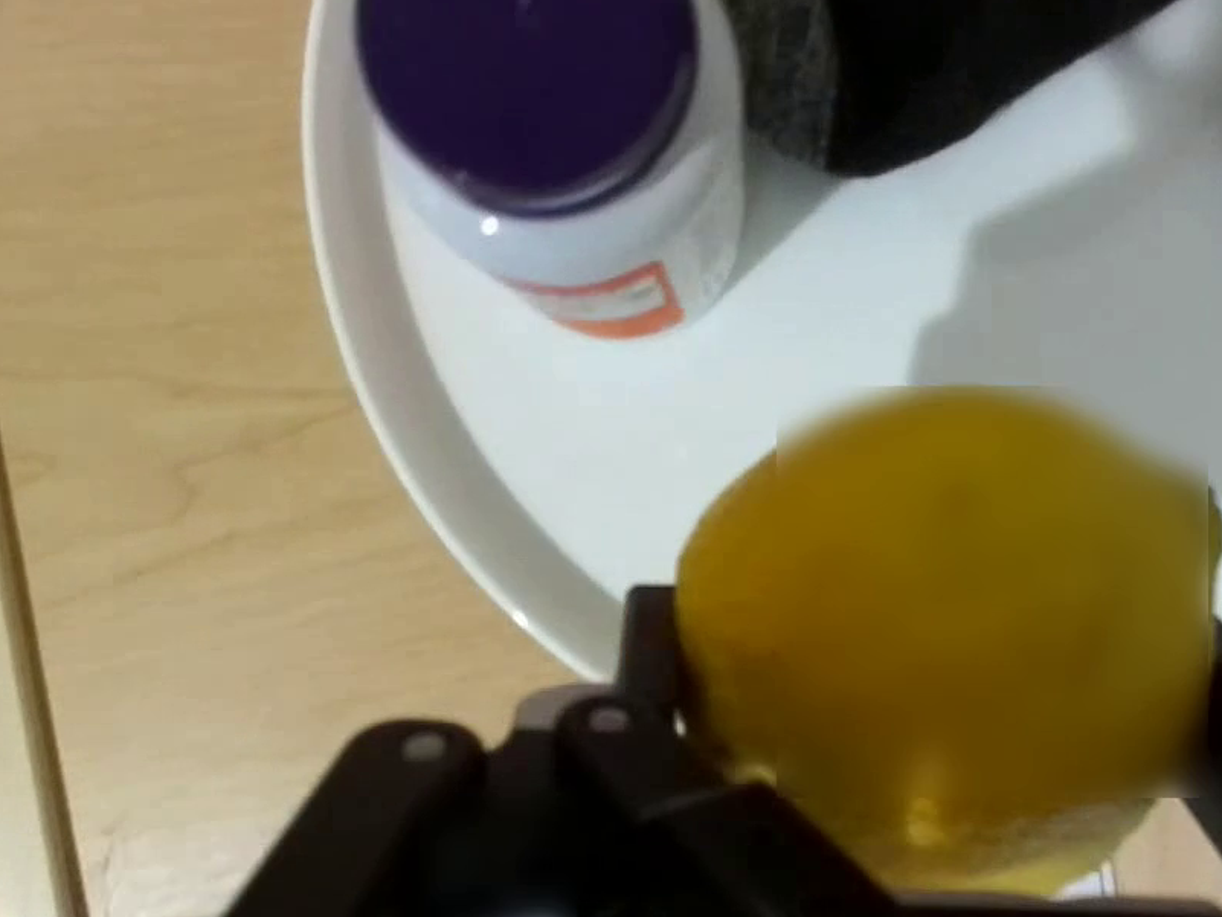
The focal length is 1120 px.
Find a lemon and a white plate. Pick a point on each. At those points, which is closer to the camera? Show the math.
Lemon: at (951, 560), depth ≈ 13.4 cm
White plate: at (870, 312), depth ≈ 23.8 cm
Compare the depths: 13.4 < 23.8
Closer: lemon
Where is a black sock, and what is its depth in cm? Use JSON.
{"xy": [951, 58], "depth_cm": 21.5}
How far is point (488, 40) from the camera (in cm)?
12.9
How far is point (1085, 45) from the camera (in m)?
0.22
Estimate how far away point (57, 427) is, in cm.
24.5
